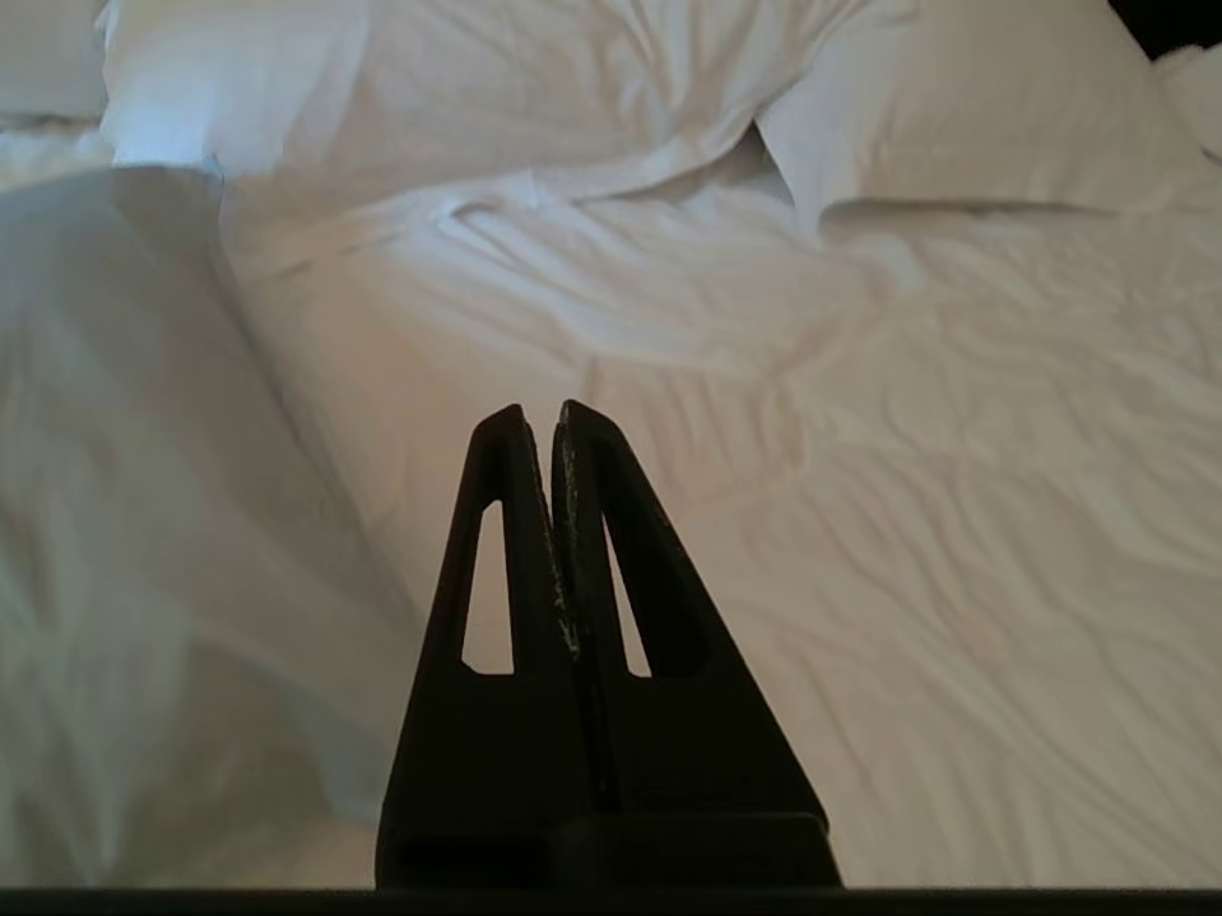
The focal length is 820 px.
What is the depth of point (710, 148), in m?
0.802
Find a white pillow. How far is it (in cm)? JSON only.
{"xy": [988, 103], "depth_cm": 72.9}
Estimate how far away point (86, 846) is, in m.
0.310
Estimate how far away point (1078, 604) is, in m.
0.487
